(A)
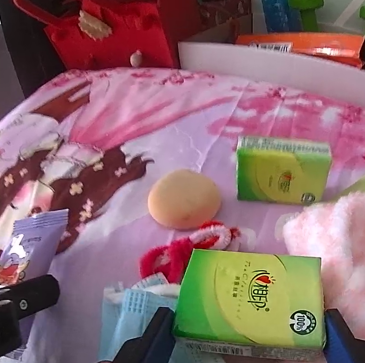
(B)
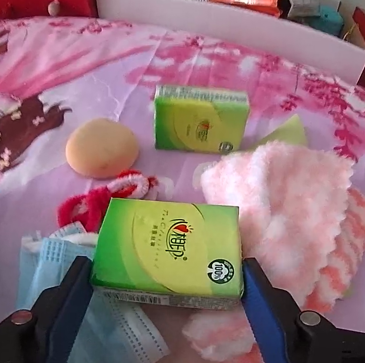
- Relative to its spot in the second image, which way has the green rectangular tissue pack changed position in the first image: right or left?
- Right.
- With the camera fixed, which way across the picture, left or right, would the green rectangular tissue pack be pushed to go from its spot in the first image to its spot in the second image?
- Left.
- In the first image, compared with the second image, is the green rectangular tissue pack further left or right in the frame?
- Right.
